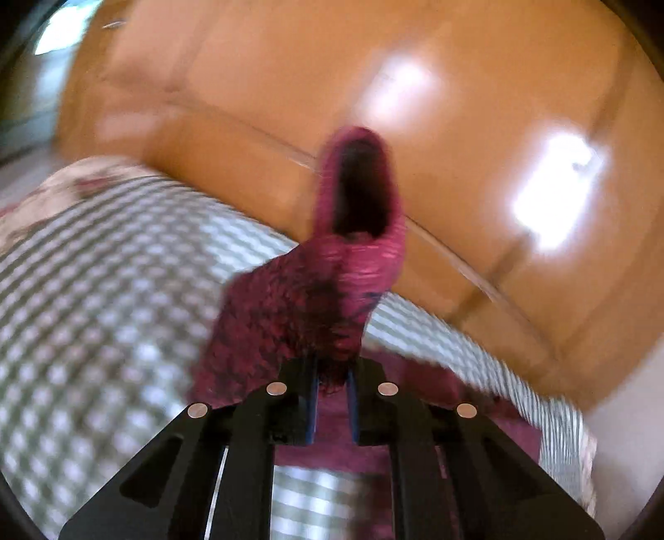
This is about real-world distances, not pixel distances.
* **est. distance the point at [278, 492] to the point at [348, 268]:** 19.1 centimeters
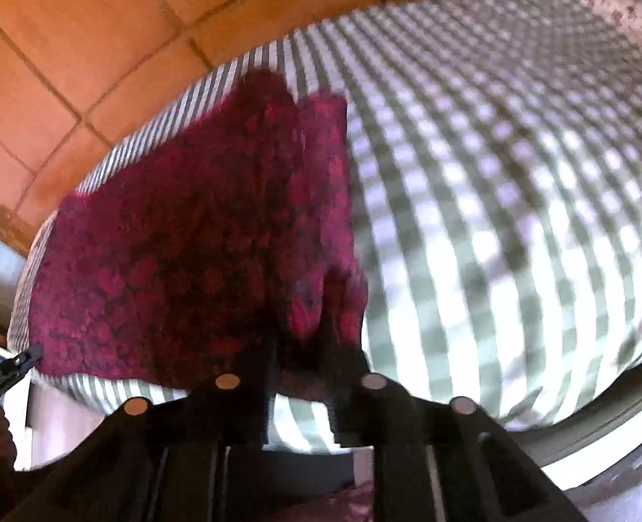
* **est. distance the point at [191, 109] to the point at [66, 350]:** 44.4 centimeters
